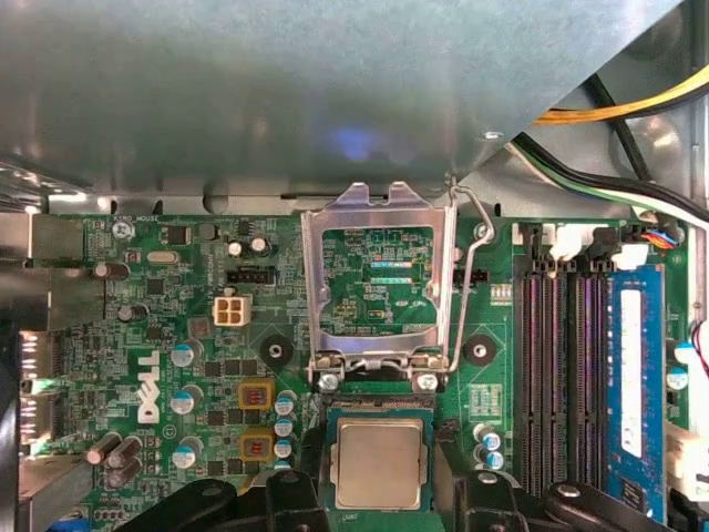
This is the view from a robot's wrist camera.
Prompt: Can you tell how far pixel (523,372) is from the camera, in inches?
Response: Around 6.3 inches

Prompt: Can you tell how far pixel (248,77) is from the camera, in inches?
Response: Around 2.6 inches

Prompt: Can you tell how far the cpu near (379,462) is from the camera, in inches?
Response: Around 5.9 inches

Prompt: Can you tell how far the green motherboard near (145,333) is from the camera, in inches?
Response: Around 6.3 inches

Prompt: Can you tell how far the blue memory stick near (633,376) is from the camera, in inches?
Response: Around 5.6 inches

Prompt: Can you tell how far the metal load plate near (377,211) is from the camera, in inches?
Response: Around 5.3 inches

Prompt: What is the depth value of pixel (700,233), in inches?
Response: Around 6.7 inches

Prompt: What's nearer the camera in this picture, pixel (41,163) or pixel (555,391)?
Response: Pixel (41,163)

